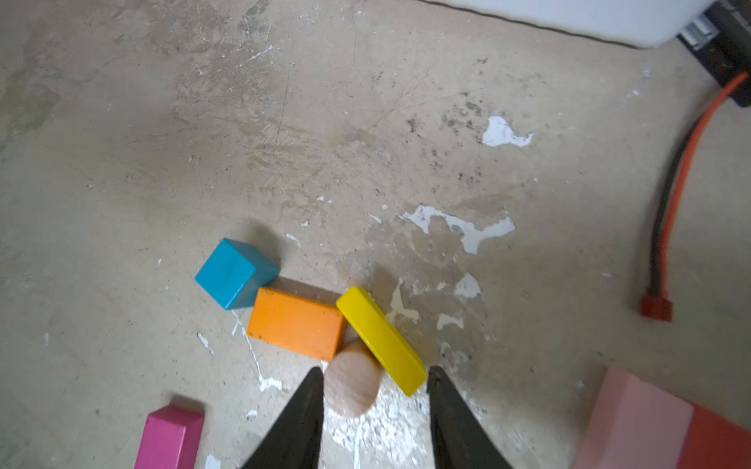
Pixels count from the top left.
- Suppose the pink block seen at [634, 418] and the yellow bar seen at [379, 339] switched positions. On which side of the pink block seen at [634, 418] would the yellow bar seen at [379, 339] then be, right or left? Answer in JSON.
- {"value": "right"}
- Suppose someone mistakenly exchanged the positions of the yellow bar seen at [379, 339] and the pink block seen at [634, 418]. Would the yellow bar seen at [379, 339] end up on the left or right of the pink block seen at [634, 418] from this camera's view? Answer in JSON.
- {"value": "right"}
